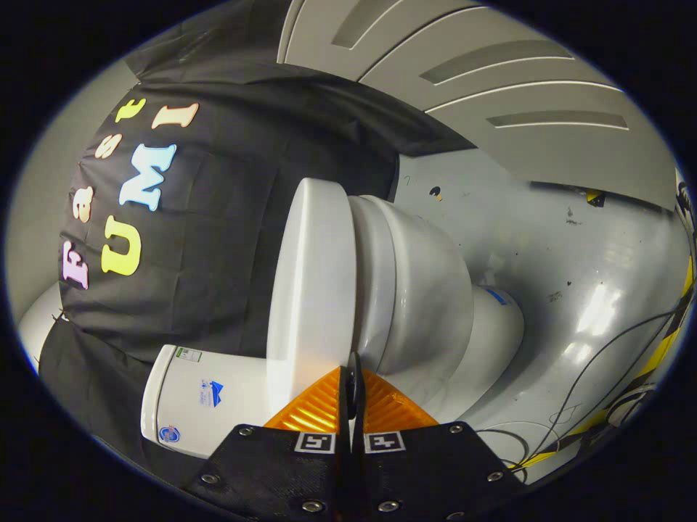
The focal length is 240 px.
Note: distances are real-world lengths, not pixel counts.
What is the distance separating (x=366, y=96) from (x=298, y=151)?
397 mm

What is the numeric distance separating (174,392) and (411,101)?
0.67 meters

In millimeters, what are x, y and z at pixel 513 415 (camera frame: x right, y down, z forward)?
(342, 365, 294)

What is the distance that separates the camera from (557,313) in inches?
12.52

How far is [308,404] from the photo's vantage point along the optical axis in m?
0.09

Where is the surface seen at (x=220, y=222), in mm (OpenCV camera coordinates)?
(-545, -194, 900)

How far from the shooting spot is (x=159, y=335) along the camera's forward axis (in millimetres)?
889

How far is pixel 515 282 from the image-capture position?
42.3 cm

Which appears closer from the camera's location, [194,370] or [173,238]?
[194,370]

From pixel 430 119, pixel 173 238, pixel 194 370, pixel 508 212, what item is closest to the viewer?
pixel 194 370

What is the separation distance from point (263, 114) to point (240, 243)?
0.69m

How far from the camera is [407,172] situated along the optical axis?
2.911 ft

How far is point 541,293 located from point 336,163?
92.5cm

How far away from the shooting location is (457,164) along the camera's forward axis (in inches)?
26.12

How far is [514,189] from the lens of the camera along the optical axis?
0.47m

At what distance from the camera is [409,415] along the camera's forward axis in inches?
3.17

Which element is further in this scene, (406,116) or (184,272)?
(184,272)

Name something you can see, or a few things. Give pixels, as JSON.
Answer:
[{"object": "floor", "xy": [599, 308]}]
